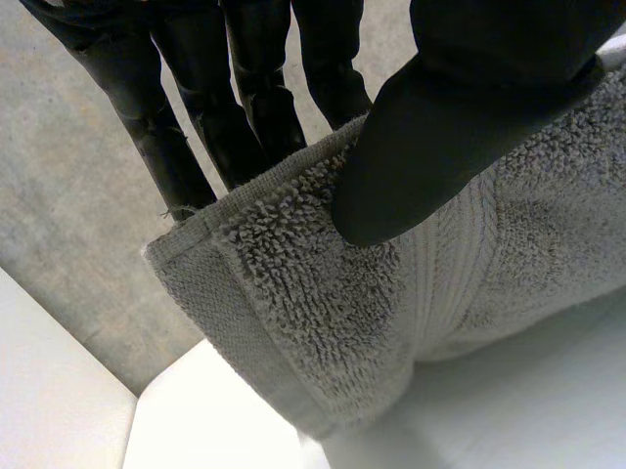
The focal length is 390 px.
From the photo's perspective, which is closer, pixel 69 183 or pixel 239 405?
pixel 239 405

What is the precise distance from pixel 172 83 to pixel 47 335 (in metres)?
0.462

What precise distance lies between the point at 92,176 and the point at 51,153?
68 millimetres

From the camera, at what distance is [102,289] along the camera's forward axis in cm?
67.9

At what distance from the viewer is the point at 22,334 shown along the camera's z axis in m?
0.563

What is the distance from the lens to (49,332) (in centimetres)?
61.8

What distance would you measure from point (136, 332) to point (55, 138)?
1.189 feet

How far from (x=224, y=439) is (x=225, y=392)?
0.293 feet

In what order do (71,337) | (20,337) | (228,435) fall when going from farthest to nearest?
(71,337) > (20,337) > (228,435)

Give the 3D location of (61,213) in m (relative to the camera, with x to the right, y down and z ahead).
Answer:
(-0.425, -0.041, 0.641)

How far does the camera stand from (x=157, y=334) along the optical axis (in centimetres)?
72.1

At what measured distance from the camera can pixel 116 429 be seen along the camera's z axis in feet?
1.927

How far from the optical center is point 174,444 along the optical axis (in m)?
0.507

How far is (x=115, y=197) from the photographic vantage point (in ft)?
2.173

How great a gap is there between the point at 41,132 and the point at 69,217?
142 millimetres

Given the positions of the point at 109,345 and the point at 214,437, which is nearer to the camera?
the point at 214,437

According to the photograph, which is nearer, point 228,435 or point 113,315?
point 228,435

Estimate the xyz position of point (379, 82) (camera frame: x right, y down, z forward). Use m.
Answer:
(0.132, -0.317, 0.779)

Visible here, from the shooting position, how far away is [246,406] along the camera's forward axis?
0.480 meters

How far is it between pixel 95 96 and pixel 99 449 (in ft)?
1.779

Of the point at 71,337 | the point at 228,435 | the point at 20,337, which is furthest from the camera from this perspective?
the point at 71,337

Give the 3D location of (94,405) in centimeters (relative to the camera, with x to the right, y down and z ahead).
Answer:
(-33.8, 25.8, 58.6)

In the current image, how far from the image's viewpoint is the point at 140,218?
2.230ft
